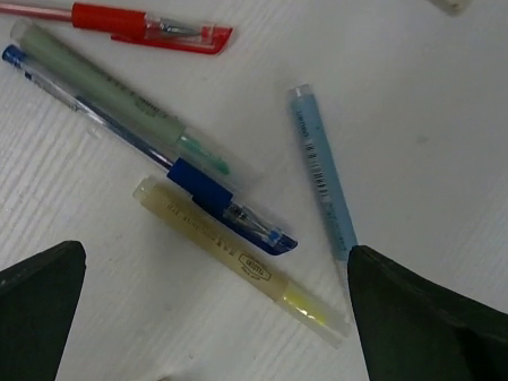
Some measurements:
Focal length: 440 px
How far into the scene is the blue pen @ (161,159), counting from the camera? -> 192 mm
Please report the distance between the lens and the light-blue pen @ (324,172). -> 200 mm
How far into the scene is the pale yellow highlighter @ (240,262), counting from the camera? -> 202 mm
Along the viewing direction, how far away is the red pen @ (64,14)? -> 181 mm
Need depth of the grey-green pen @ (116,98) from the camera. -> 183 mm
